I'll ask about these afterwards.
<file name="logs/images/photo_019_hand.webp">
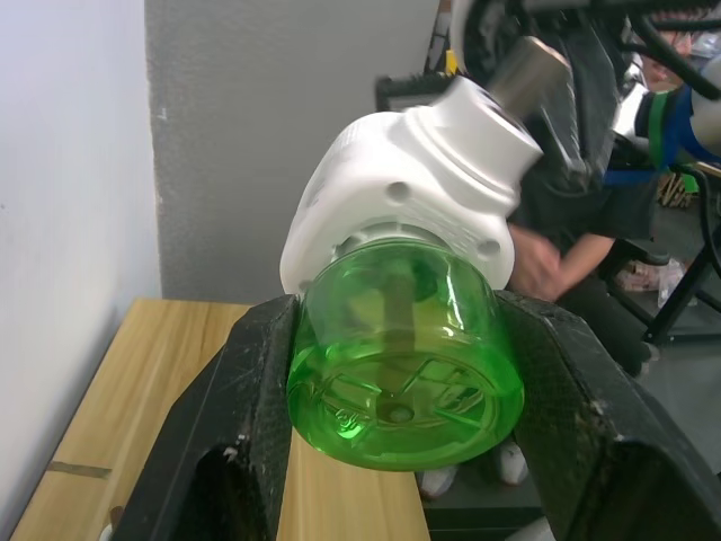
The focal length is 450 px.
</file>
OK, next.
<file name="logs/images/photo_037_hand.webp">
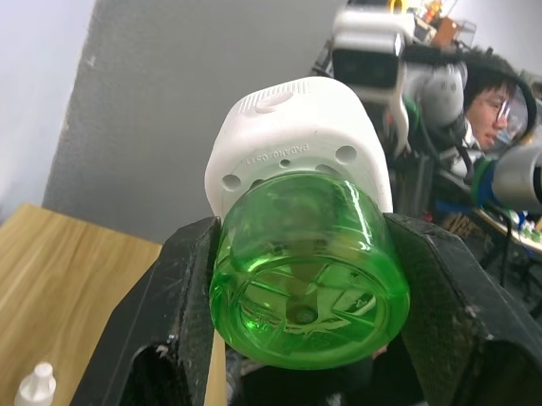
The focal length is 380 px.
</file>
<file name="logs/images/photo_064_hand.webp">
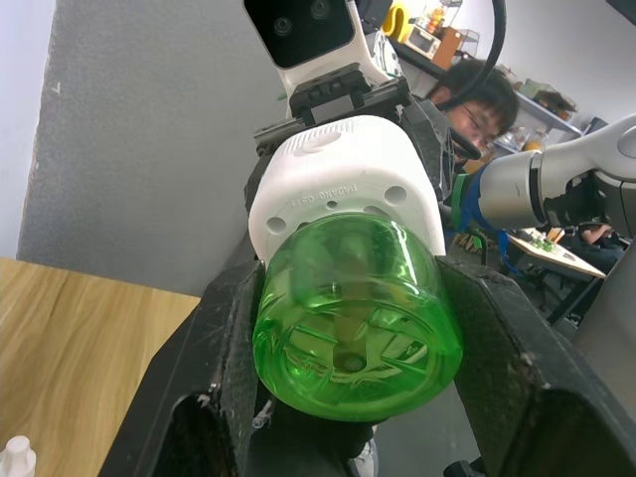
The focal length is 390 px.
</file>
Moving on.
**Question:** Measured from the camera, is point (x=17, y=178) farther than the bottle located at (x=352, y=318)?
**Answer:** yep

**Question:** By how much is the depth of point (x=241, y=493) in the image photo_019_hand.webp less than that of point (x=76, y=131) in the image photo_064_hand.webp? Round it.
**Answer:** 51 centimetres

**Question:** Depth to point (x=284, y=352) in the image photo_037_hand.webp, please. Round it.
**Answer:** about 9 centimetres

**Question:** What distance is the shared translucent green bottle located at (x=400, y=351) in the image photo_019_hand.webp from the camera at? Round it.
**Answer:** about 8 centimetres

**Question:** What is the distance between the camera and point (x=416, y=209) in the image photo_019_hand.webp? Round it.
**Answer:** about 10 centimetres

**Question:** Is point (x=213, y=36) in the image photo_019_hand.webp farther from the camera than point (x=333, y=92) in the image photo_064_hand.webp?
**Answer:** yep

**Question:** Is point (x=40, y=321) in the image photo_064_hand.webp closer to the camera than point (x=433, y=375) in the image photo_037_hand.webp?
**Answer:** nope

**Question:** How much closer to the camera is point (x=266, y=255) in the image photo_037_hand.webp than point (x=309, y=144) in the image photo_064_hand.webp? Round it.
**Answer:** 4 centimetres

